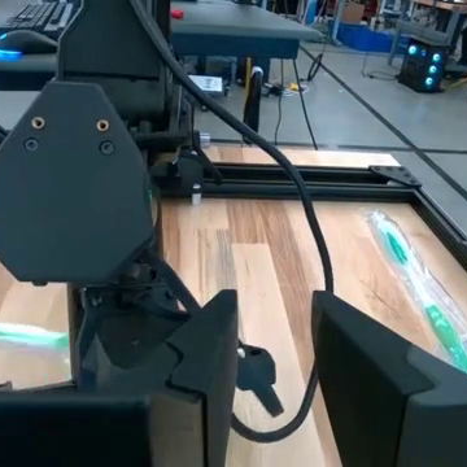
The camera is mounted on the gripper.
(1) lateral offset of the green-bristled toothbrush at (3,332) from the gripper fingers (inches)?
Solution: Centering the tool tip on the green-bristled toothbrush at (3,332) calls for a sideways translation of 8 in left.
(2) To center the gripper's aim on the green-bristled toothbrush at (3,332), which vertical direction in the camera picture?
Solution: In my own camera frame, to point at the green-bristled toothbrush at (3,332) I have to go down.
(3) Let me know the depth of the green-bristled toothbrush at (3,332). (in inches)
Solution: The green-bristled toothbrush at (3,332) appears at a camera distance of 14 in.
